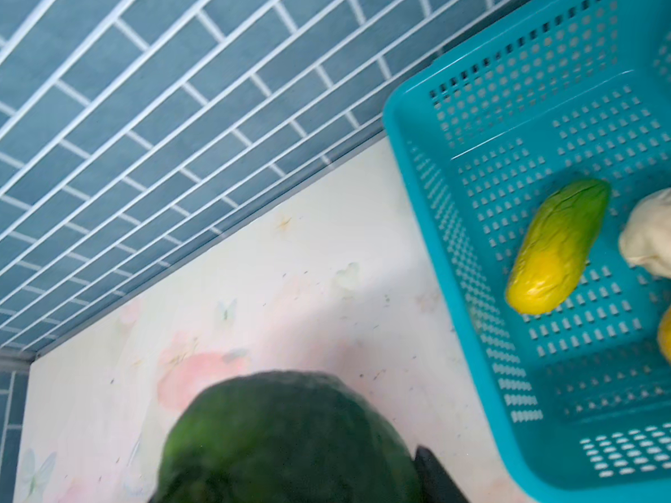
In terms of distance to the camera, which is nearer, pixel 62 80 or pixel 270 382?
pixel 270 382

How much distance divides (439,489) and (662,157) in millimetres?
424

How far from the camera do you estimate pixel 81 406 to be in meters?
0.629

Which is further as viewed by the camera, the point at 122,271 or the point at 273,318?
the point at 122,271

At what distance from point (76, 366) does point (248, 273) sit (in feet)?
1.367

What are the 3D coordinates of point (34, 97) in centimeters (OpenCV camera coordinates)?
(-31.1, -14.9, 36.5)

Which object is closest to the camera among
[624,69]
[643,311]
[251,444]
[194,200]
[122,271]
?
[251,444]

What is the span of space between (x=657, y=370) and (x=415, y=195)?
226 mm

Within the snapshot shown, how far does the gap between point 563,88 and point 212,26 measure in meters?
0.359

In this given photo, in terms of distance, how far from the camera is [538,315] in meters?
0.375

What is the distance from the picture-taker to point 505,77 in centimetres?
39.7

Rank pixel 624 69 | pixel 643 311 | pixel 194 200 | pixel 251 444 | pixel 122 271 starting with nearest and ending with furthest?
pixel 251 444, pixel 643 311, pixel 624 69, pixel 194 200, pixel 122 271

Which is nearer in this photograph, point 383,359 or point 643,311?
point 643,311

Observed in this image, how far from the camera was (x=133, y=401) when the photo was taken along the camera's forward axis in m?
0.578

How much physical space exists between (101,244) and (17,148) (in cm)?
20.2

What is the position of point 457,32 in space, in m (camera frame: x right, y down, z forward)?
(0.138, -0.238, 0.457)

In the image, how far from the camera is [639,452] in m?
0.271

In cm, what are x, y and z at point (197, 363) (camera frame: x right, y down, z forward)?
(-20.4, 15.4, 54.3)

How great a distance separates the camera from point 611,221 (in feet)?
1.224

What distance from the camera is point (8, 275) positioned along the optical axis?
22.46 inches

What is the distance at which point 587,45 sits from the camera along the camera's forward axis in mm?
386

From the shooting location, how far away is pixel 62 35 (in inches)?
12.96

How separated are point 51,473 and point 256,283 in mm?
493
